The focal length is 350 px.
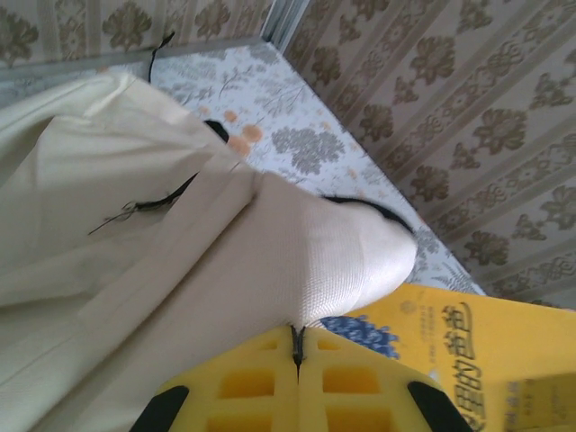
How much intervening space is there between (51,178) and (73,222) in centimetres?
3.7

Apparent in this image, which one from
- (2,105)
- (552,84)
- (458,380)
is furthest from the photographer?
(552,84)

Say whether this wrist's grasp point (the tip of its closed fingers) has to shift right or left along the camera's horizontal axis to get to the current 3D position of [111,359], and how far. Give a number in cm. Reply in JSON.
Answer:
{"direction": "left", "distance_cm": 8.8}

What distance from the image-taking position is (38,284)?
0.22m

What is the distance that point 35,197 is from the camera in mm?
250

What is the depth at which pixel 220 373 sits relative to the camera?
69 mm

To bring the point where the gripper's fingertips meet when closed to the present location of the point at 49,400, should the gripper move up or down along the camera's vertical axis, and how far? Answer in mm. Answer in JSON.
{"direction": "down", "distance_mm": 54}

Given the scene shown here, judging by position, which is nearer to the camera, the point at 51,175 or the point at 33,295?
the point at 33,295

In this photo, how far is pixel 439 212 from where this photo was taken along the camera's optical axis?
1.980 feet

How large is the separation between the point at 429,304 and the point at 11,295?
265mm

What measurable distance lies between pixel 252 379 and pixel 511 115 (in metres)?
0.53

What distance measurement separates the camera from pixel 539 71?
43.0 centimetres

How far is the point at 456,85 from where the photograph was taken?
1.640ft

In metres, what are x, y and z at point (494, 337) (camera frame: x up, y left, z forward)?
(-0.075, -0.126, 0.215)

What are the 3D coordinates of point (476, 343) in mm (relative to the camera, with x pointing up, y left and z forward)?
(-79, -116, 217)

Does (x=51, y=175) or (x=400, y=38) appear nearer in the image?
(x=51, y=175)

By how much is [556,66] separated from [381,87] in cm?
23.8

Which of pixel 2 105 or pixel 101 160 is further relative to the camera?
pixel 2 105

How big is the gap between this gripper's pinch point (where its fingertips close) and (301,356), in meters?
0.02

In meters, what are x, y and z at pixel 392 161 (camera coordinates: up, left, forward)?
(0.098, -0.181, 0.623)

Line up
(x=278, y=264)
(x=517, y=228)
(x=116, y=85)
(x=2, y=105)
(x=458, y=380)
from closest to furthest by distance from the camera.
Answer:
(x=278, y=264) → (x=458, y=380) → (x=116, y=85) → (x=2, y=105) → (x=517, y=228)

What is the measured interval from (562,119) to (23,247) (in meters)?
0.58

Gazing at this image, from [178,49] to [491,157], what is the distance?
1.605 ft

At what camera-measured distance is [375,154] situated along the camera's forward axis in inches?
25.28

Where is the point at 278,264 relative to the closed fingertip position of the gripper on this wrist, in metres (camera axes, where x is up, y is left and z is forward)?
(0.017, 0.006, 0.035)

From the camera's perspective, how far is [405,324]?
234 millimetres

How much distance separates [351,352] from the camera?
0.08m
